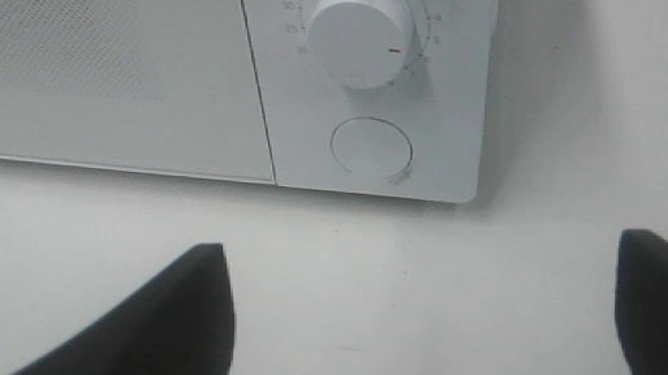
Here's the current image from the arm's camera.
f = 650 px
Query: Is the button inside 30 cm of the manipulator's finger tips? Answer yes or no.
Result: Yes
